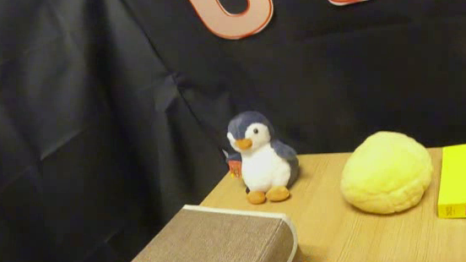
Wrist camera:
What would you say the width of the toy penguin located at (269,156) is? ~12.0 centimeters
Camera distance of the toy penguin located at (269,156)? ~60.2 centimeters
Let me know the depth of the round pale-yellow bun-shaped soft toy located at (389,163). ~39.9 centimeters
